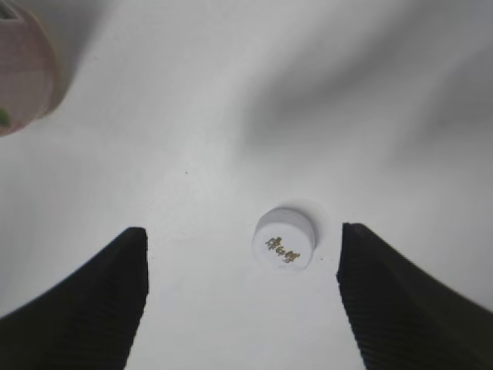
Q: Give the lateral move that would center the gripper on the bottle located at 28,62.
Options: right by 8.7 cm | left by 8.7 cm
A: left by 8.7 cm
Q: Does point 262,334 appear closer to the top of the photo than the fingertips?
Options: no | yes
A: no
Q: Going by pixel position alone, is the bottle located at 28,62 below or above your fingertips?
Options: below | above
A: above
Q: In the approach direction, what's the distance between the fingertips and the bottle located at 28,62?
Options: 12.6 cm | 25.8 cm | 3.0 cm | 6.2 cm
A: 6.2 cm
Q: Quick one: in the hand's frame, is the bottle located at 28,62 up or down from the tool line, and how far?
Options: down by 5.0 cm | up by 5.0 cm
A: up by 5.0 cm
